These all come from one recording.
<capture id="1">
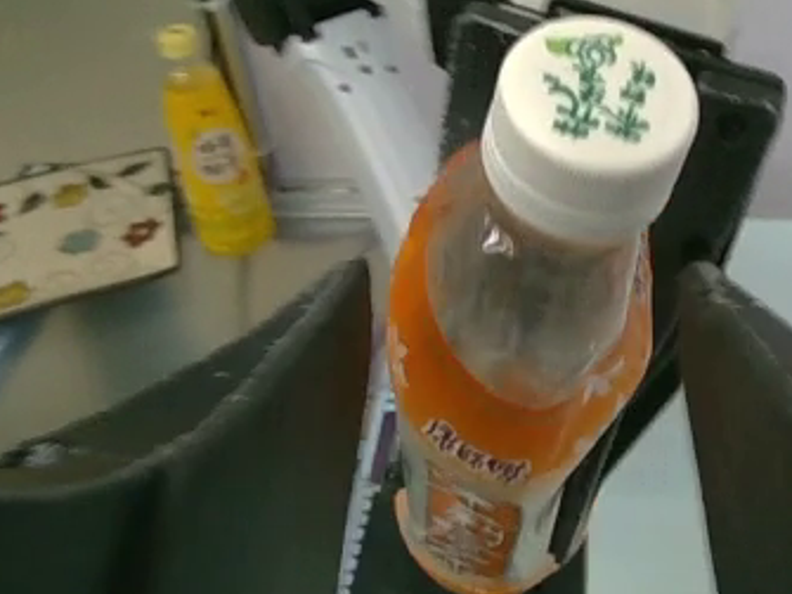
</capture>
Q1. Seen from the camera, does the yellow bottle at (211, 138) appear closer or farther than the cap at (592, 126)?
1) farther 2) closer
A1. 1)

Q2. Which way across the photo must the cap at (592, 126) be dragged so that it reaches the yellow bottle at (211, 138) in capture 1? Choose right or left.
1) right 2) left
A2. 2)

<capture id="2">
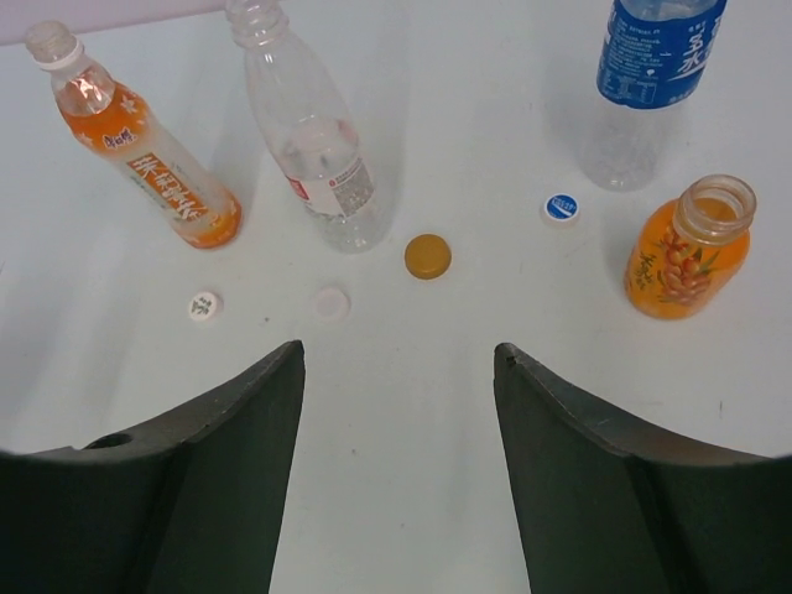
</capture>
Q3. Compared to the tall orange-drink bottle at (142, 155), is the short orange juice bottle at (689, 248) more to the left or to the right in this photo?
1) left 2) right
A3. 2)

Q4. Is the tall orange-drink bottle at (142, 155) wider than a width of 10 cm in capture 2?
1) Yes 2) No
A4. 2)

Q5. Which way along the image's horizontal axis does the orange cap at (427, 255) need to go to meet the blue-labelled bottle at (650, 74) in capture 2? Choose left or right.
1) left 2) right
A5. 2)

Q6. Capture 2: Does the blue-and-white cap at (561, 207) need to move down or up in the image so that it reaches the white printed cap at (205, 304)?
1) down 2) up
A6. 1)

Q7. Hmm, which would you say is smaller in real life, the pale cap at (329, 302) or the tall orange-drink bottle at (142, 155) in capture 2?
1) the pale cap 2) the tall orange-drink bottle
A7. 1)

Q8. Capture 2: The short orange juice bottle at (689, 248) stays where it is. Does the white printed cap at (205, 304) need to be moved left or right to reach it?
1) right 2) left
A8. 1)

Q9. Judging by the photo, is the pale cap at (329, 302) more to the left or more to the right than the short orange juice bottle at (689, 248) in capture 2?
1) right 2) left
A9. 2)

